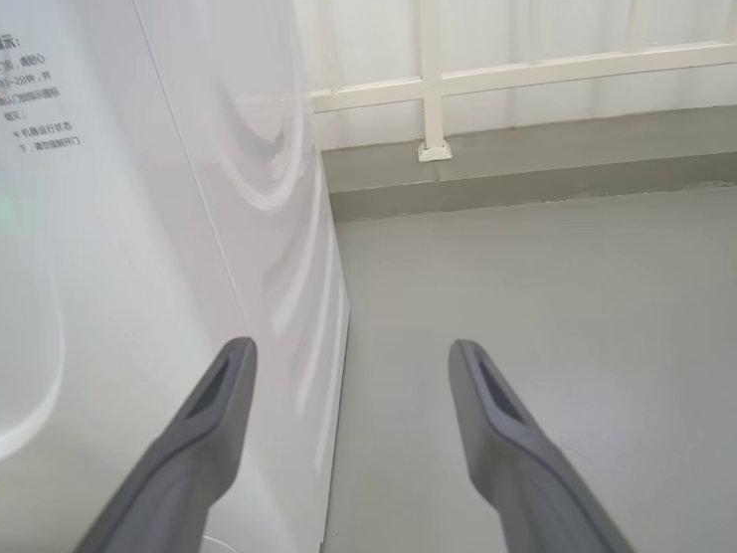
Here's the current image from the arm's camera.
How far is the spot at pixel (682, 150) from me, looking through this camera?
92.0 centimetres.

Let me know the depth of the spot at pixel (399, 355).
69.9 centimetres.

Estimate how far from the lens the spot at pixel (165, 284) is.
23.2 centimetres.

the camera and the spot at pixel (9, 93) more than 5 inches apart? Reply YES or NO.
YES.

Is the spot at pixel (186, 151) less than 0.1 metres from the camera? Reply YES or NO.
NO.

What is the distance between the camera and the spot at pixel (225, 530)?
37.6 centimetres.

